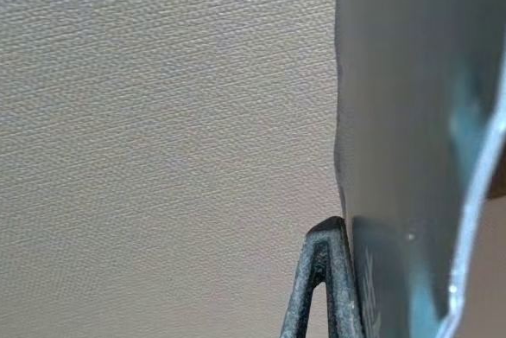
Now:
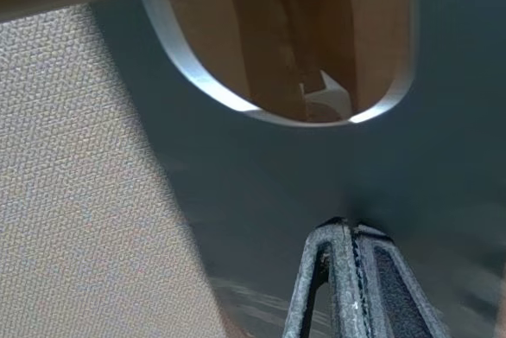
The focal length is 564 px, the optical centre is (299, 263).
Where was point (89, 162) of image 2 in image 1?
out of view
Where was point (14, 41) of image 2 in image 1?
out of view
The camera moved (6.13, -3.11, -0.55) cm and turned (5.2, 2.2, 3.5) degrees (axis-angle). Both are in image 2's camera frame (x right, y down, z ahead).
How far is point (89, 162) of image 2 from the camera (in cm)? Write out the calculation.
Same point in image 1: out of view, so can't triangulate
Depth ≈ 17.0 cm
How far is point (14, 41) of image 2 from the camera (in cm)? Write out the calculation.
Same point in image 1: out of view, so can't triangulate
Depth ≈ 14.4 cm
